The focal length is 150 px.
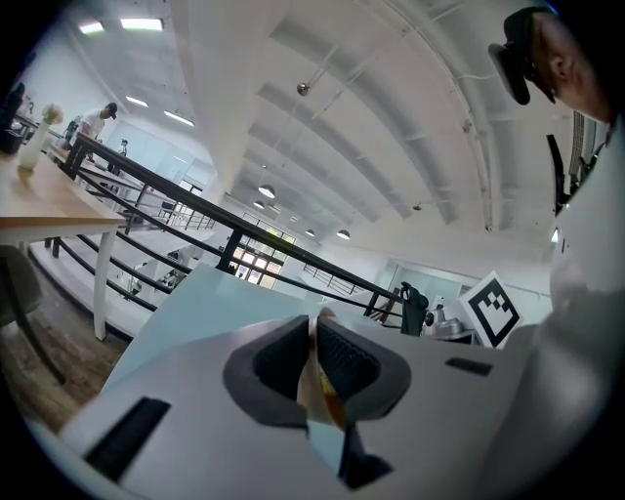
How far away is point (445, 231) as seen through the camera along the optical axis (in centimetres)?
400.1

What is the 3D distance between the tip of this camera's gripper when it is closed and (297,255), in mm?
868

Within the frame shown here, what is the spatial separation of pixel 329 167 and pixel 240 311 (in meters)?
4.78

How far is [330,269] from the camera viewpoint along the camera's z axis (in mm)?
1084

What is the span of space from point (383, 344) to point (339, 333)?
1.06 inches

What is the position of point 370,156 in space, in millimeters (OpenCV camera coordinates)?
(1476, -2293, 3307)

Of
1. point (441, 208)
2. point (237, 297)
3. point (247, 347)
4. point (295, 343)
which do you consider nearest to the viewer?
point (247, 347)

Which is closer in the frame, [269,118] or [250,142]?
[269,118]

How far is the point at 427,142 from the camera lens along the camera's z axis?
83.96 inches

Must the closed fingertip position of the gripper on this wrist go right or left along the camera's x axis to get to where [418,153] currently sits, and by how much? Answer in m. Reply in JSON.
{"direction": "right", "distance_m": 2.253}

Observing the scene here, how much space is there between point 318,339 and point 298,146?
487.2 cm

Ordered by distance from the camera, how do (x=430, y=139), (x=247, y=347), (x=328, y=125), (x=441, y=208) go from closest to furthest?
(x=247, y=347), (x=430, y=139), (x=328, y=125), (x=441, y=208)

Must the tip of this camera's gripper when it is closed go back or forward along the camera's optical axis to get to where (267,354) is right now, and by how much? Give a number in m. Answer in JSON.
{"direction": "back", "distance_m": 0.044}

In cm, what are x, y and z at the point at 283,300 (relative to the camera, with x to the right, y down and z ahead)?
(-14.0, 26.1, 67.6)

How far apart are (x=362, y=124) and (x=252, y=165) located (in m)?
4.29

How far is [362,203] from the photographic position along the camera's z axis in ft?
17.45

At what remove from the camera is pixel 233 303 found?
0.41 metres

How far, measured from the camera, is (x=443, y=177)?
2627 mm

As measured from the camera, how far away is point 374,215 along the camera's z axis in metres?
5.66

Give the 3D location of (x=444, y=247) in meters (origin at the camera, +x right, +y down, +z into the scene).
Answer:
(4.383, 0.053, 3.948)

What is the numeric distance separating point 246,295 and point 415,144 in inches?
146.74

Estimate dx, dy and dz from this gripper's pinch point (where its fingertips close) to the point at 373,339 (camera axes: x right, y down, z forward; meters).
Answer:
(0.028, 0.002, -0.035)

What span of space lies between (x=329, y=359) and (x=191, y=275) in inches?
20.34

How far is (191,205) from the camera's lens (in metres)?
0.66

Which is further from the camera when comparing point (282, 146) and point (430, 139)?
point (282, 146)

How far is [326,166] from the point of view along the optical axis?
4.31 metres

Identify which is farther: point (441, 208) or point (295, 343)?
point (441, 208)
